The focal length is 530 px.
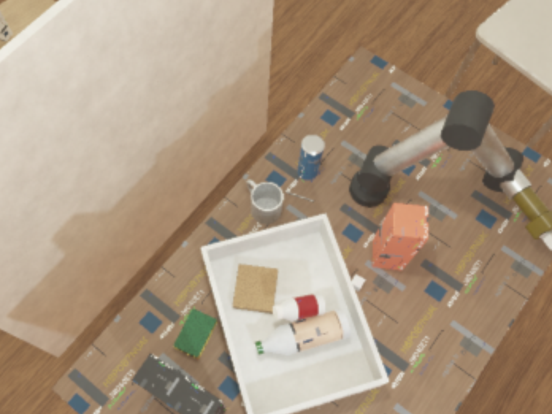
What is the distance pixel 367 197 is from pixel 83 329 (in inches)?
46.78

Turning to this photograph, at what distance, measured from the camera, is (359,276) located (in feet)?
4.048

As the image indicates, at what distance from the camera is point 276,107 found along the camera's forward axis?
7.727ft

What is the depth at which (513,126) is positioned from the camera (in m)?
2.365

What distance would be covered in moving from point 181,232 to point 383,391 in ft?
3.788

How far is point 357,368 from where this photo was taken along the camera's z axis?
1163 millimetres

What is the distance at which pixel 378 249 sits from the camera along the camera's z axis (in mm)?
1224

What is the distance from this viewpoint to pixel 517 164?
1.292m

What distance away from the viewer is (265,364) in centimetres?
115.7

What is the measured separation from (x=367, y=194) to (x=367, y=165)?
0.347ft

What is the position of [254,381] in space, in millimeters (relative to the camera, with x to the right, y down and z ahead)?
(-47, 387, 1139)

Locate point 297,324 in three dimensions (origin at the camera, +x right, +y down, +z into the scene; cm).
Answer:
(4.7, 25.8, 114.1)

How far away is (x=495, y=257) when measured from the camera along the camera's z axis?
4.259 ft

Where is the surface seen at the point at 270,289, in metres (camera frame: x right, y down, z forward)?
(-0.013, 0.192, 1.211)

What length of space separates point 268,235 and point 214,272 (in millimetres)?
156

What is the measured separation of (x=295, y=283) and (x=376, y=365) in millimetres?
265

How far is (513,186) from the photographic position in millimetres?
1276
